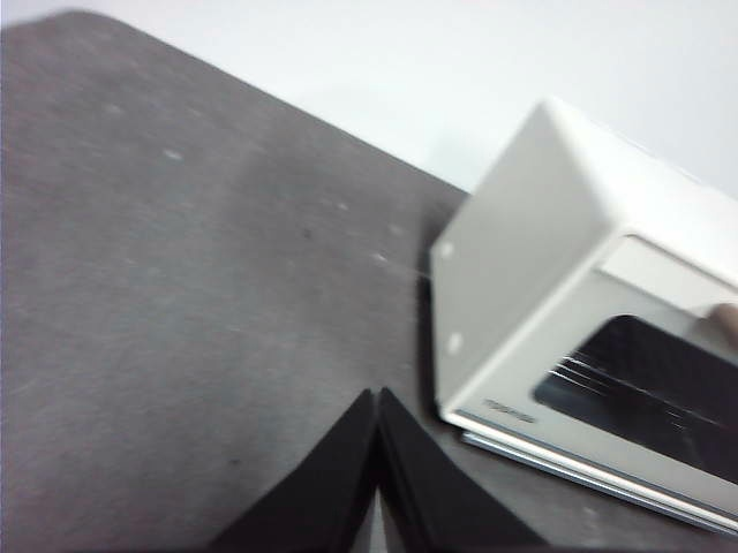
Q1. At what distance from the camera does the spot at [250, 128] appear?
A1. roughly 23.7 in

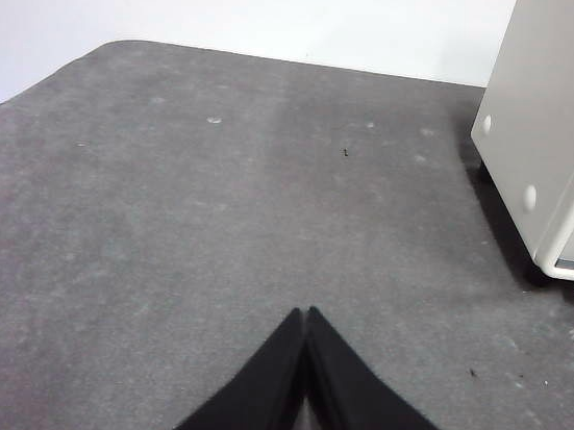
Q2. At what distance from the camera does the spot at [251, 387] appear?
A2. roughly 3.3 in

